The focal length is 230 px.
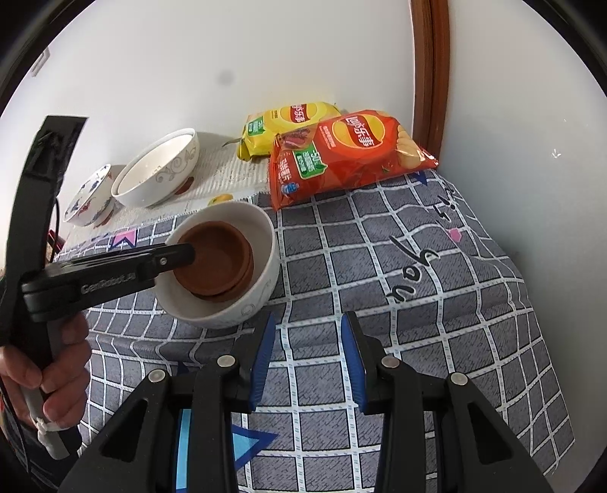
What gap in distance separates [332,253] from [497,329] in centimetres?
17.5

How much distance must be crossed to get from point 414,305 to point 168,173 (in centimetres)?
36.3

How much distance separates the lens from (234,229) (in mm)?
206

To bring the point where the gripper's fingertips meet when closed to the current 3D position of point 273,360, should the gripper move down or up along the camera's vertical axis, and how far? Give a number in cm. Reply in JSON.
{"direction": "down", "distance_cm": 4.7}

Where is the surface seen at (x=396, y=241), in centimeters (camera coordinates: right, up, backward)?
(8.9, 1.7, -22.3)

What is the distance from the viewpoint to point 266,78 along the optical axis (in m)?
0.335

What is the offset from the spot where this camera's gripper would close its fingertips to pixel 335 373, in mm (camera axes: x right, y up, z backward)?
(20, -54, -38)

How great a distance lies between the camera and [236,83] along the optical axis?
1.091 feet

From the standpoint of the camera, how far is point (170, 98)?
1.061 ft

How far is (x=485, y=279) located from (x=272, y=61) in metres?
0.460

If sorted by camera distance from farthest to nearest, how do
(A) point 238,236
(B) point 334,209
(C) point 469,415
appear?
(B) point 334,209 → (A) point 238,236 → (C) point 469,415

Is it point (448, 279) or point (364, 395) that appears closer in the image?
point (364, 395)

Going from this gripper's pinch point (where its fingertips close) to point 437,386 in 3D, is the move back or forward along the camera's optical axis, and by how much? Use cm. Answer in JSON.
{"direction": "back", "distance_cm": 6.5}

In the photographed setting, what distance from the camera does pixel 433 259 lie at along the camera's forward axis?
0.615 feet

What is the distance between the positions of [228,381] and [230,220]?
0.602 ft

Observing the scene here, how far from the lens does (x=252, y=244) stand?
8.40 inches

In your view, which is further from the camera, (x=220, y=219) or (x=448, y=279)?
(x=220, y=219)

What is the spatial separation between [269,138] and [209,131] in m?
0.195

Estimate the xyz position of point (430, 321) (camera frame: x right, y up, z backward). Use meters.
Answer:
(0.102, -0.052, -0.171)

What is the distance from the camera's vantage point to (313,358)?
6.88 inches

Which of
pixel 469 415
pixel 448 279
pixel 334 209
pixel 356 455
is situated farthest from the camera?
pixel 334 209

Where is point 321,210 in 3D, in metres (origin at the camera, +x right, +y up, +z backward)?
(0.016, 0.056, -0.269)

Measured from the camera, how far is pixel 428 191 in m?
0.255

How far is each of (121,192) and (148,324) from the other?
28.2cm

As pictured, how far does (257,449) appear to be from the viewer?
13.7 centimetres

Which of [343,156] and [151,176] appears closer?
[343,156]

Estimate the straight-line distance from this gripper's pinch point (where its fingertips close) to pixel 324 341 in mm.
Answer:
53
